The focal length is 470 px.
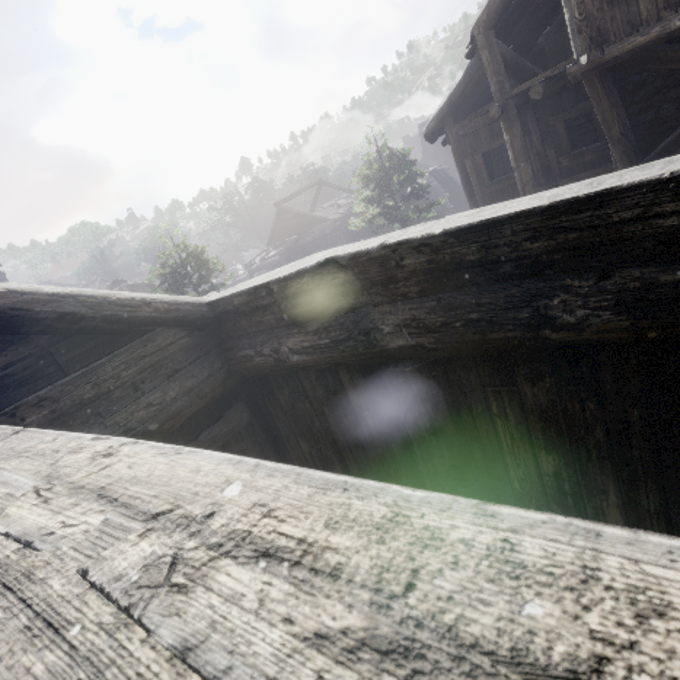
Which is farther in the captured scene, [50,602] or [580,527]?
[50,602]

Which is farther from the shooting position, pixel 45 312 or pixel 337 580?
pixel 45 312

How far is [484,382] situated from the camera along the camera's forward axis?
3052mm

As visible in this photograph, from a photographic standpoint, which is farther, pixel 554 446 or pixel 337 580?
pixel 554 446

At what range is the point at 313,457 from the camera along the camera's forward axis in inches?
186

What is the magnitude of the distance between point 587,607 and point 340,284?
274 centimetres

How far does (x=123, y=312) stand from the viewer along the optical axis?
367 cm

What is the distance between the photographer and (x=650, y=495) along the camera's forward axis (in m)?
2.83

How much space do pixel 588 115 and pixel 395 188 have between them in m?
9.75

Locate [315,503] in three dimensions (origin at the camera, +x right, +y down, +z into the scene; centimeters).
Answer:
(-4, 30, 87)

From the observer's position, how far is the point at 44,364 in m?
3.42

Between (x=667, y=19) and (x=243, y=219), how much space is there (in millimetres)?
57773

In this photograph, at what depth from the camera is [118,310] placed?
3653mm

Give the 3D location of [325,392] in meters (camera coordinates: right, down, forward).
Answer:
(-0.12, 0.45, 4.02)

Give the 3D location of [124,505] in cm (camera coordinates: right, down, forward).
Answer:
(-51, 39, 111)

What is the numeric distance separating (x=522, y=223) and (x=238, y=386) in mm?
3214

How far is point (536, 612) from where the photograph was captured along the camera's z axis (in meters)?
0.53

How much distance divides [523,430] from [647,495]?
2.64 feet

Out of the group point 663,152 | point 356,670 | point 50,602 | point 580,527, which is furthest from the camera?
point 663,152

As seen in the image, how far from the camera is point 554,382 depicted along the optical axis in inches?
109

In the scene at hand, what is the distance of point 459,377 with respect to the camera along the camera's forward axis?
314cm

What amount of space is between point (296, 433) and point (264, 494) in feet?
12.4

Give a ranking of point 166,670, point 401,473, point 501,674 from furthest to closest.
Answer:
point 401,473
point 166,670
point 501,674
